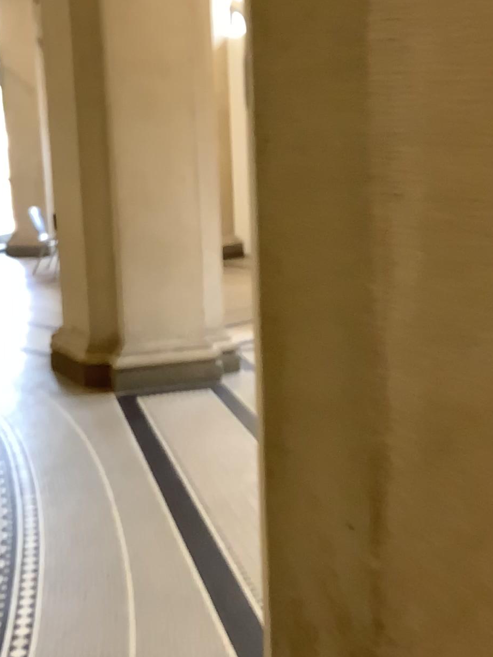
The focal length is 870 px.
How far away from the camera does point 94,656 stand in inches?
103

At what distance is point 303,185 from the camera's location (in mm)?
1155

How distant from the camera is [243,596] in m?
2.92

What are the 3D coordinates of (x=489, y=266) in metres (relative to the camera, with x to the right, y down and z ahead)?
(0.26, -0.07, 0.92)

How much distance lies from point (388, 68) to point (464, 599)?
0.60 meters

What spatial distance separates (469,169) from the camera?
0.90 meters

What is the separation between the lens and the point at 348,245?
3.77ft

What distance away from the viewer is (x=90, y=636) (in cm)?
273

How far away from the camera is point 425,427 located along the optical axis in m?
0.97

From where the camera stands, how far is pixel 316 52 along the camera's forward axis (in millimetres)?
1107

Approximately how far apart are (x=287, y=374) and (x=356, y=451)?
5.5 inches

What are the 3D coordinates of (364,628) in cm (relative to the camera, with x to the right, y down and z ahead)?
(17, 42, 125)

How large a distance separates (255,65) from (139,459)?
10.6 feet

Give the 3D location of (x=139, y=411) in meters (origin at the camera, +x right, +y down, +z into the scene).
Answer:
(-0.61, 0.46, 4.96)

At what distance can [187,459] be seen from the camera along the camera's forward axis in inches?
166
